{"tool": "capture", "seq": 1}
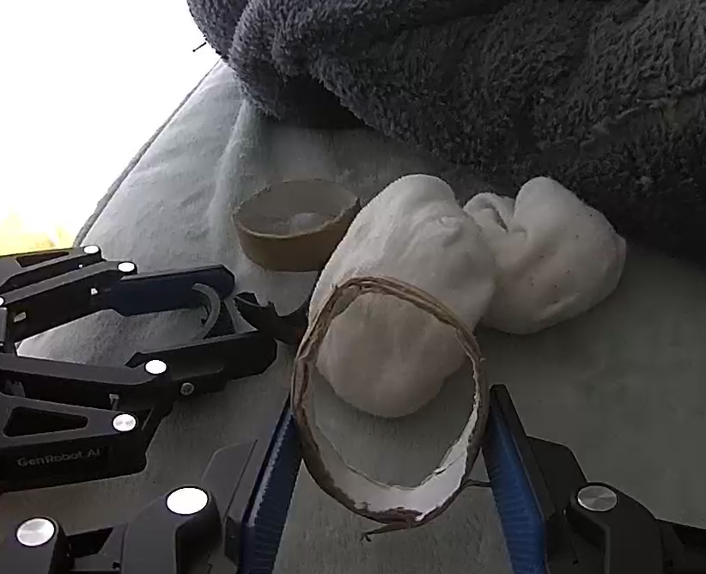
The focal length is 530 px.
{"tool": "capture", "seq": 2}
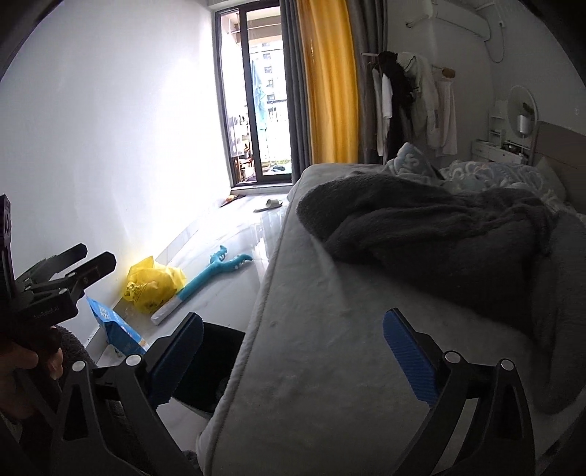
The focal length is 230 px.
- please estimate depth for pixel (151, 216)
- 45.5 in.
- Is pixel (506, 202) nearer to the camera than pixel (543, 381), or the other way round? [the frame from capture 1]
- Pixel (543, 381).
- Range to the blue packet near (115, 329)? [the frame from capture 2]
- 20.9 in.
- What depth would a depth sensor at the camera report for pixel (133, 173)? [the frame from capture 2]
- 38.5 in.
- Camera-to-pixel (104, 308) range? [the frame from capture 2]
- 22.9 in.
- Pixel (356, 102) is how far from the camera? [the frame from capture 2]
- 64.1 in.
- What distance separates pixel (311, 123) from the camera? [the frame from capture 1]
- 12.3 in.
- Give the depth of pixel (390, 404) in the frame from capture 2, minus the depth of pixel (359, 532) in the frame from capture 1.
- 1.6 in.
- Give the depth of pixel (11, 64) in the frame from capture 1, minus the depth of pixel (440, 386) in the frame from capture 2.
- 40.9 in.
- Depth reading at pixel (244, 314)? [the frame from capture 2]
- 36.2 in.
